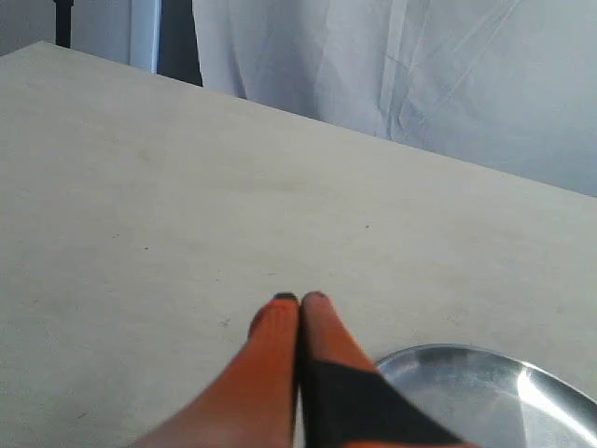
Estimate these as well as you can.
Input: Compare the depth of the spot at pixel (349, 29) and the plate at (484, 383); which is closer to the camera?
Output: The plate at (484, 383).
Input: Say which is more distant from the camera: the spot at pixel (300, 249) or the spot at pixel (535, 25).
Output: The spot at pixel (535, 25).
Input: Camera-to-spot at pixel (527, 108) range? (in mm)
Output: 721mm.
